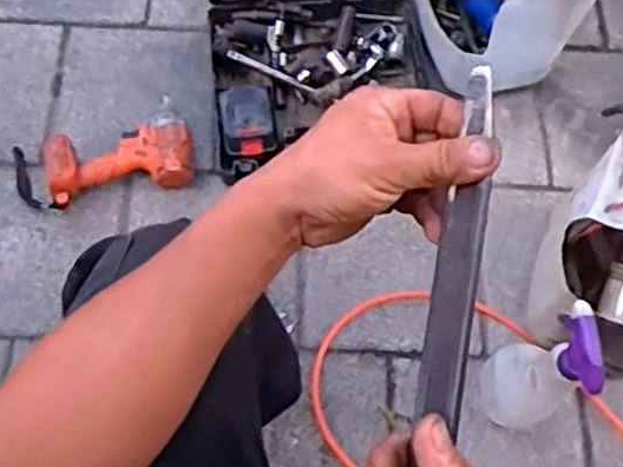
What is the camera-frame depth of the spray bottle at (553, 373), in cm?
86.4
